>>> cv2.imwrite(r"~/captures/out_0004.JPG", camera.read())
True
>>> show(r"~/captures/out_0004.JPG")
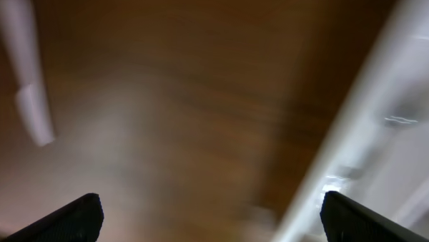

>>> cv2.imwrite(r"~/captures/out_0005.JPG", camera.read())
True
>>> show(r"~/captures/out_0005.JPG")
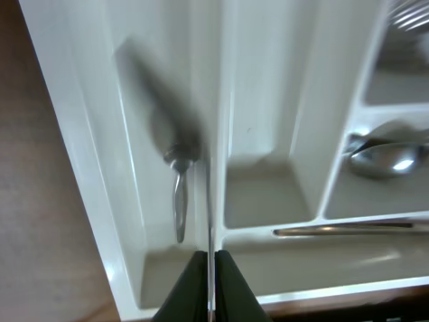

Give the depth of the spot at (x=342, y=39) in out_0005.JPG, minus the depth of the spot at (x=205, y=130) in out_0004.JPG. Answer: -0.089 m
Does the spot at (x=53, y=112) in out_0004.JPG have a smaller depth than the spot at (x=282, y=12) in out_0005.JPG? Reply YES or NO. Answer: NO
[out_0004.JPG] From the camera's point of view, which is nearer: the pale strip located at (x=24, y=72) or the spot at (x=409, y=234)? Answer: the spot at (x=409, y=234)
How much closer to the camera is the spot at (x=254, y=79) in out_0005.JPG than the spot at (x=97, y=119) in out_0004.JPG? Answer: 0.065 m
